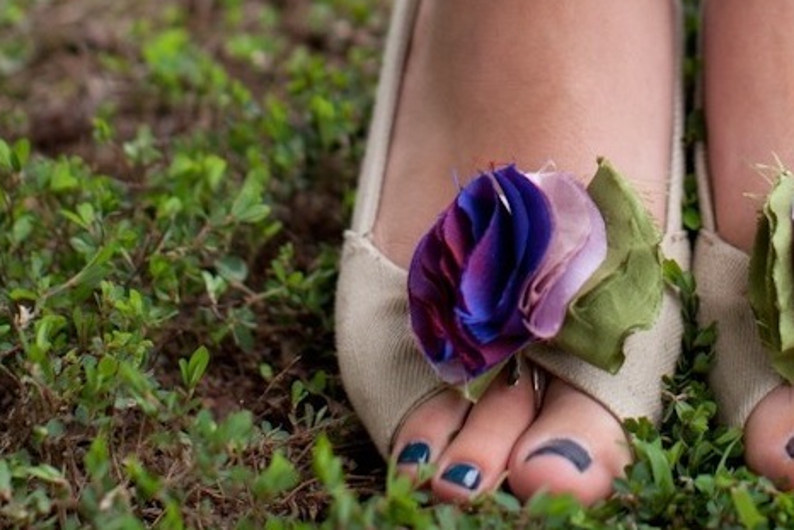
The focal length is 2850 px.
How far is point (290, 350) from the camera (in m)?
0.828
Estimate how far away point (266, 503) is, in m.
0.744
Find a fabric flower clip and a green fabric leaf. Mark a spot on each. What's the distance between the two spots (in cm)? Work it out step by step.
Fabric flower clip: at (534, 273), depth ≈ 75.2 cm
Green fabric leaf: at (617, 278), depth ≈ 76.2 cm
Gap across the image ≈ 2.2 cm
Depth gap = 76.2 − 75.2 = 1.0 cm
Straight-line distance = √(gap across the image² + depth gap²) = √(2.2² + 1.0²) = 2.4 cm
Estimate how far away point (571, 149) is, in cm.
80.8
